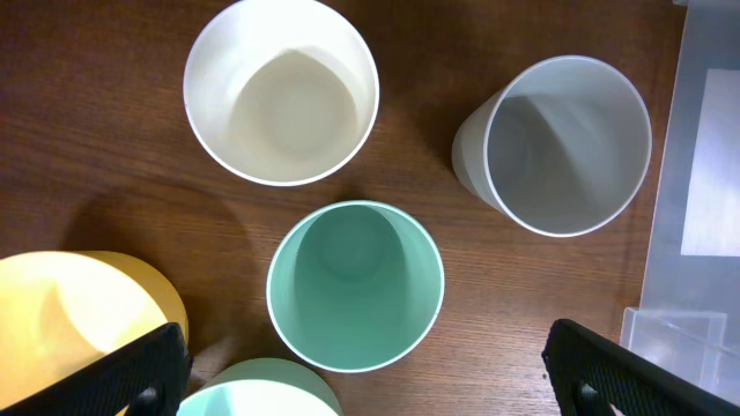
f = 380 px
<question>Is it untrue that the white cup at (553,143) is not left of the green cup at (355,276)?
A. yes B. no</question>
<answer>B</answer>
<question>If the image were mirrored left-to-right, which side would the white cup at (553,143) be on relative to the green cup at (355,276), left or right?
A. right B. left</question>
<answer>B</answer>
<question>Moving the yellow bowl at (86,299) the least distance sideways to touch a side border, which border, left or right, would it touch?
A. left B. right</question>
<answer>A</answer>
